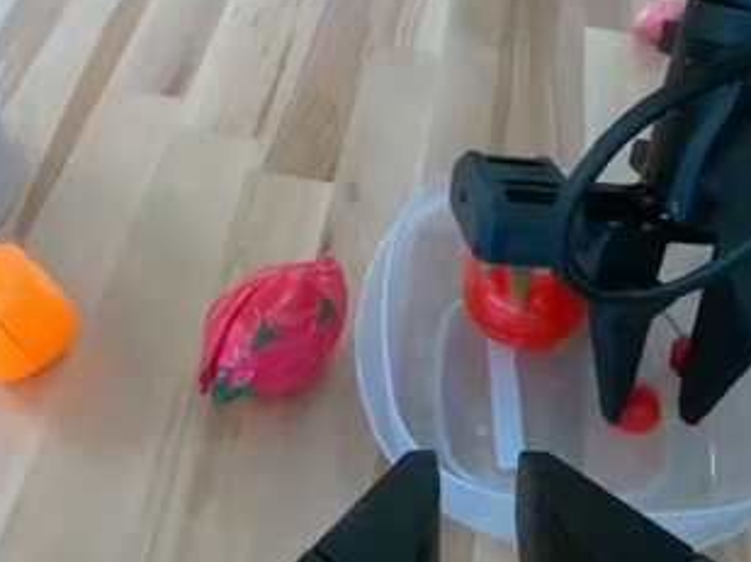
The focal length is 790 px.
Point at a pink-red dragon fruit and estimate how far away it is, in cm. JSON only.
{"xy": [275, 322], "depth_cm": 30.2}
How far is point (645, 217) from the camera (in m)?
0.255
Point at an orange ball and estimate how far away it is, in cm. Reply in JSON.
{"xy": [1, 315], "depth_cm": 29.0}
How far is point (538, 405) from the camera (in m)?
0.345
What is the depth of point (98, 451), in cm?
31.2
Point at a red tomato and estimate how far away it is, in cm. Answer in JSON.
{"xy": [642, 412], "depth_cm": 33.7}
